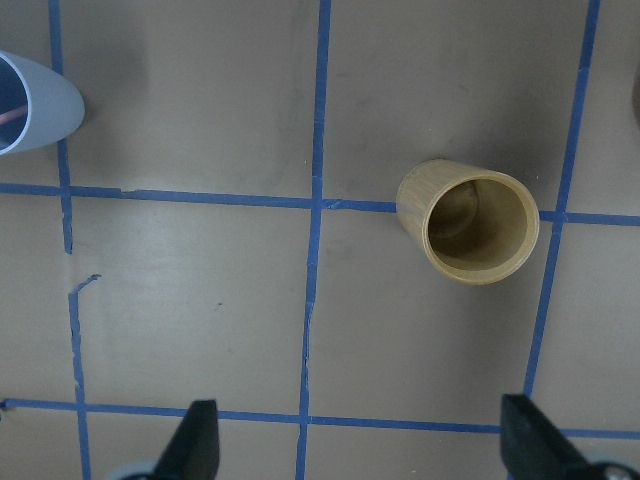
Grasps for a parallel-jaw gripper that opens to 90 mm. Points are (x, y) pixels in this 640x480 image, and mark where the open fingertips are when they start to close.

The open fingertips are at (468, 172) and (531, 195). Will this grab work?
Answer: No

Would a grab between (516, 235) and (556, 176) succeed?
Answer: No

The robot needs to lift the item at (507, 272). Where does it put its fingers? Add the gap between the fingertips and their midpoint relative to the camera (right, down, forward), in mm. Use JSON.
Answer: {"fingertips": [[441, 278], [445, 164]], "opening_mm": 90, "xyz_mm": [91, -10, 357]}

